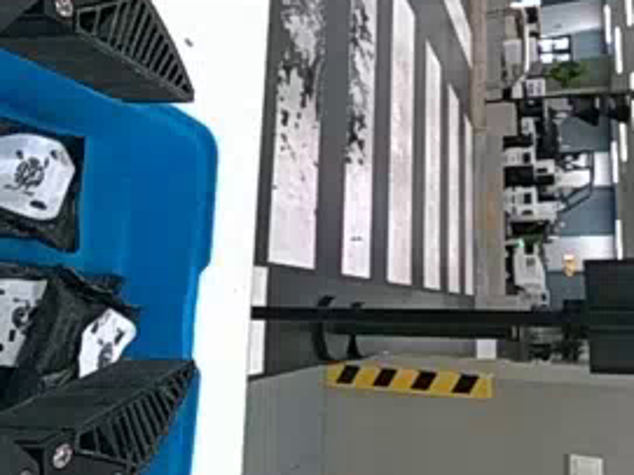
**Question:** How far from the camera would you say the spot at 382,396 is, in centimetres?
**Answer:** 232.8

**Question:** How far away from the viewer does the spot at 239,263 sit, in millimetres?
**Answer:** 609

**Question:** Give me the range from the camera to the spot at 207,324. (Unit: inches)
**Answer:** 21.8

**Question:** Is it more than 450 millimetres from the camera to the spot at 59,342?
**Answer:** No.

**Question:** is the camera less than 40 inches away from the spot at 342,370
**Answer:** No.

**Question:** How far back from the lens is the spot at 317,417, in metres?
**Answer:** 2.368

